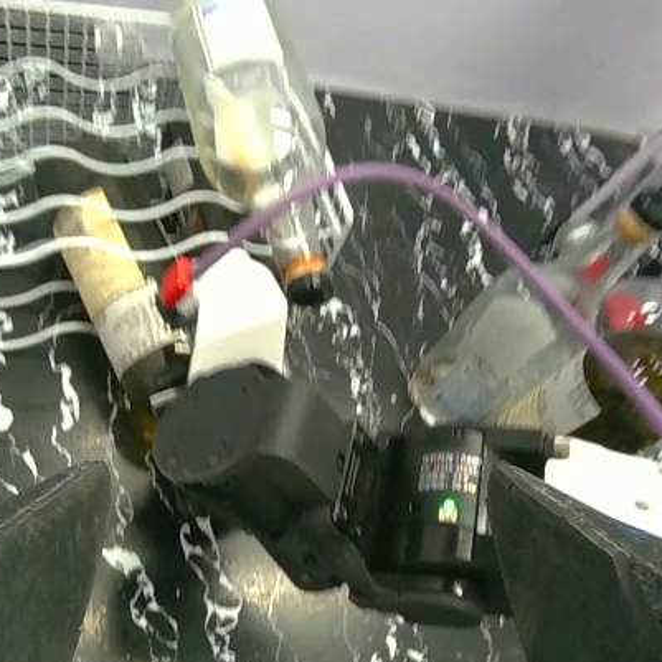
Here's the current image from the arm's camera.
[request] is the claw on the left of the label?
[reply] No.
[request] Judging by the photo, is the dark bottle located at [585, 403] more to the left or more to the right than the label?
[reply] right
[request] Starting at the label in the picture, would you move down or up to reach the dark bottle?
[reply] down
